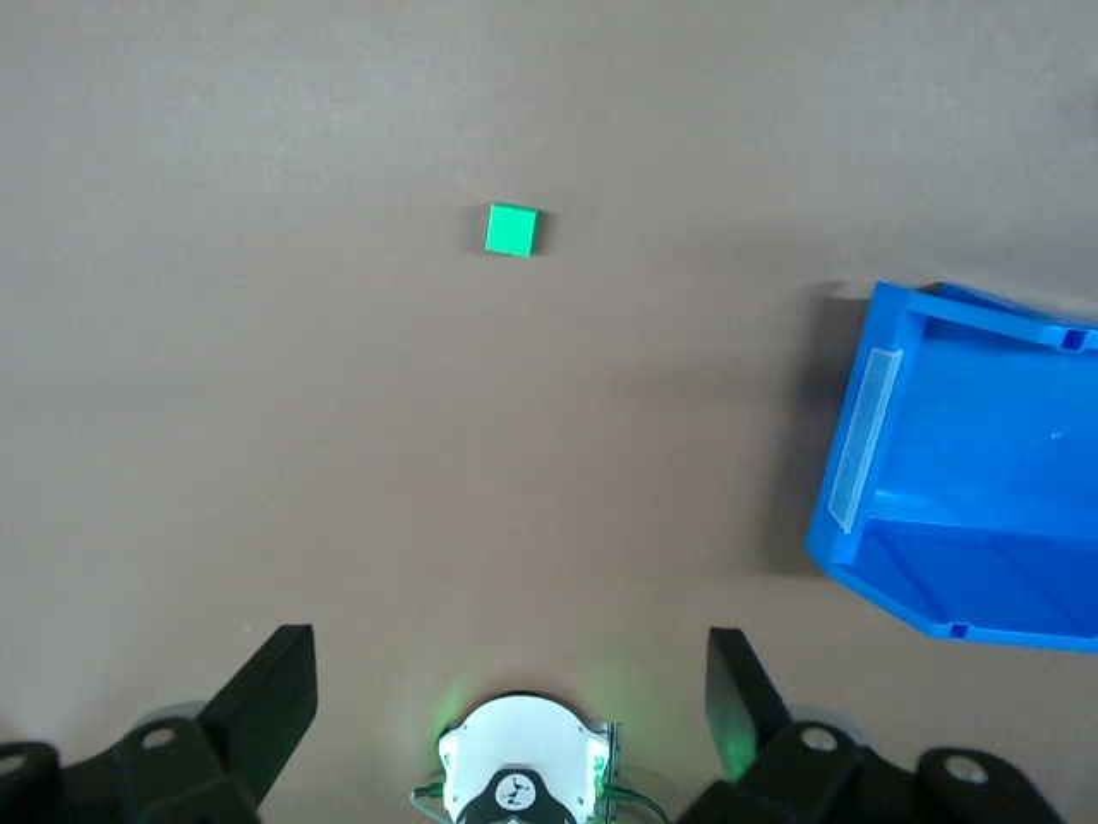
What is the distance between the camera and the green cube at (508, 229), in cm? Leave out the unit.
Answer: 50.7
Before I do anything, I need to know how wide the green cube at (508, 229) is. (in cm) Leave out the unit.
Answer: 3.7
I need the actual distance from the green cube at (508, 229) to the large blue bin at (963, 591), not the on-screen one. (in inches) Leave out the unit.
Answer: 18.4
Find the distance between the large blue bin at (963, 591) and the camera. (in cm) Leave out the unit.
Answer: 53.8
